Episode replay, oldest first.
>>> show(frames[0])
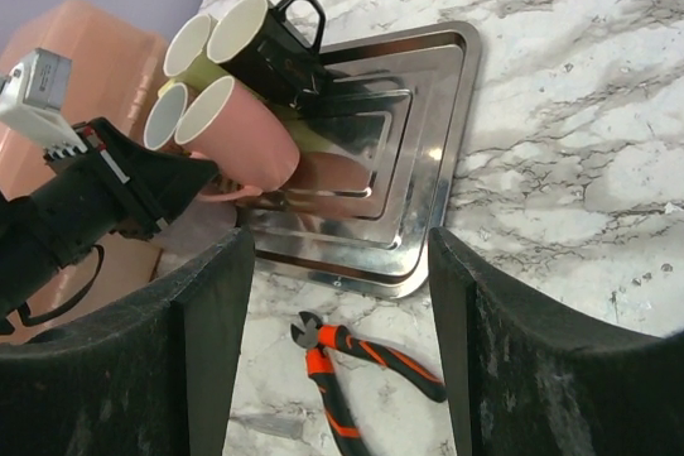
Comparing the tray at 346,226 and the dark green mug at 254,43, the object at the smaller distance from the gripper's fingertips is the tray.
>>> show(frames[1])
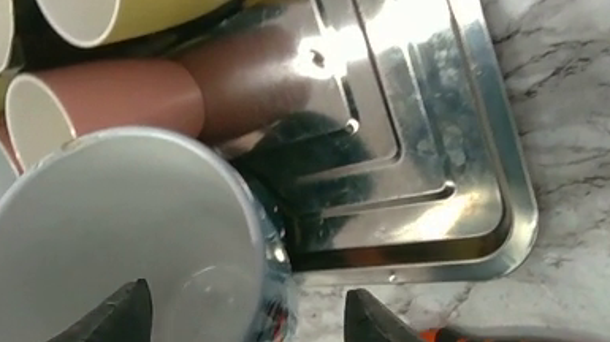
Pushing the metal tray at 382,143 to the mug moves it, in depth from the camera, closer
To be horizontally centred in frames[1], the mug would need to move right.
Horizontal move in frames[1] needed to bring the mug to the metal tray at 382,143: right.
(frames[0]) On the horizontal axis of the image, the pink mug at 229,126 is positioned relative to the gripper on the left.
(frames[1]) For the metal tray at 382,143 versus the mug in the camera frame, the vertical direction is up.
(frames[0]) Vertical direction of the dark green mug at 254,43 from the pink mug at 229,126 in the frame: up
